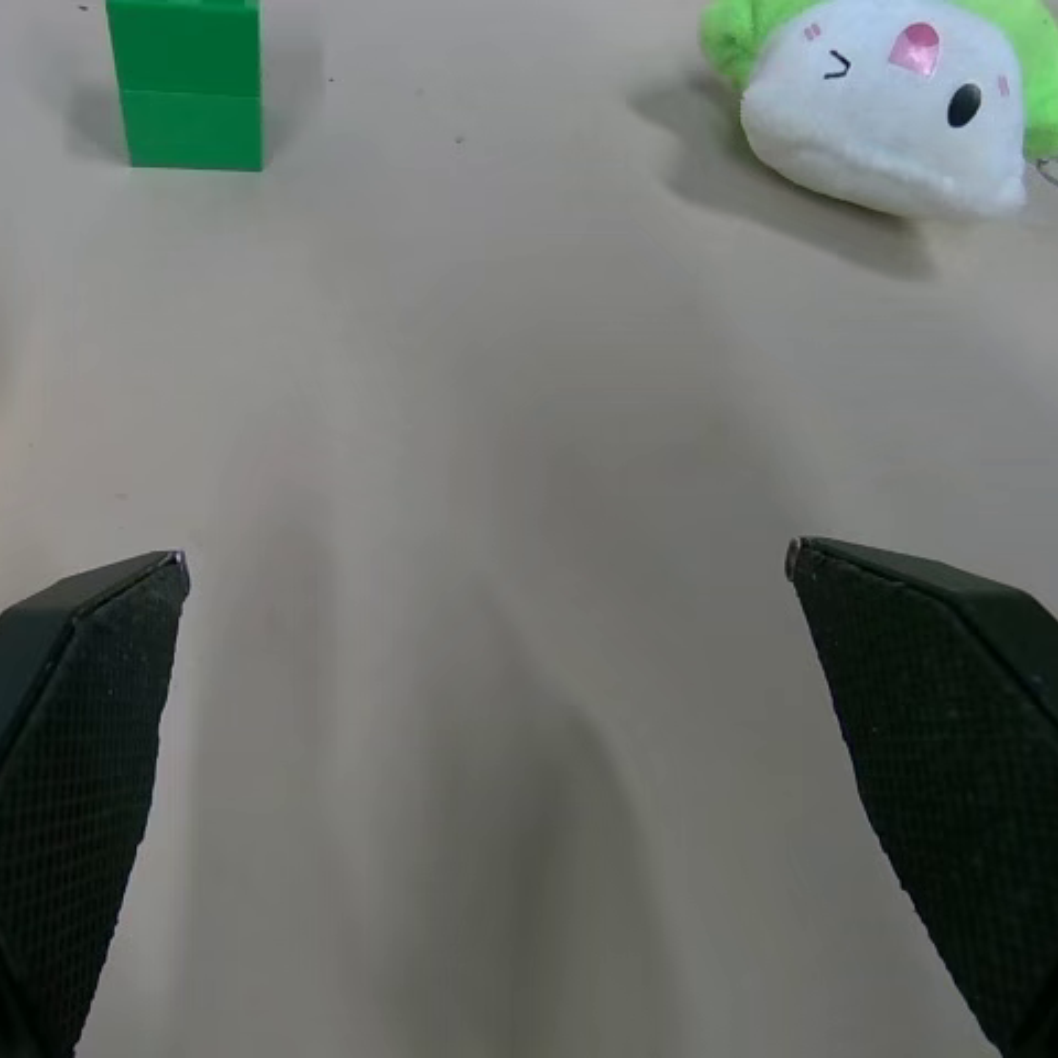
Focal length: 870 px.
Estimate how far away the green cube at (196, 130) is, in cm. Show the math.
Real size ≈ 3.1 cm
Edges: (127, 127), (261, 134)
Apparent size = √((261 - 127)² + (134 - 127)²) = 134 px
Depth = focal length · real size / apparent size = 870 · 3.1 / 134 = 20.1 cm
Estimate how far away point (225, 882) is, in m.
0.121
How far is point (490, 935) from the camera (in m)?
0.121
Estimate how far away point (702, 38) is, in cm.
23.5
